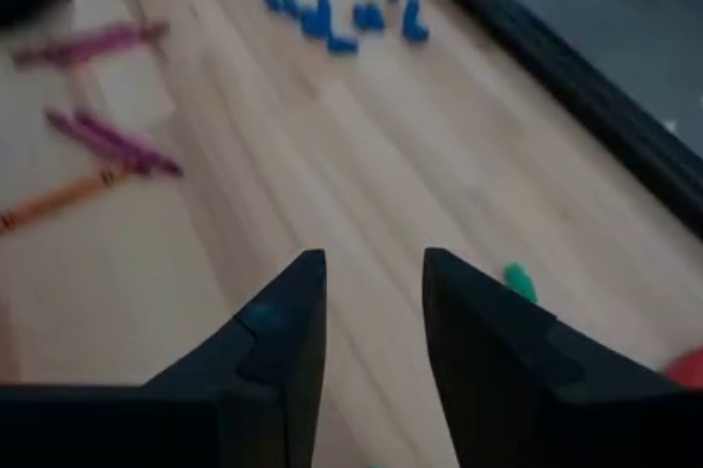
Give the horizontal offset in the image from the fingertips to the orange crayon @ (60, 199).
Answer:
It comes to 17.0 centimetres left.
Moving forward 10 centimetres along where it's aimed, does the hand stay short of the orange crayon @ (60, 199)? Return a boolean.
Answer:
true
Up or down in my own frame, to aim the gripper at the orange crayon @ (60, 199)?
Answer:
The gripper should go down.
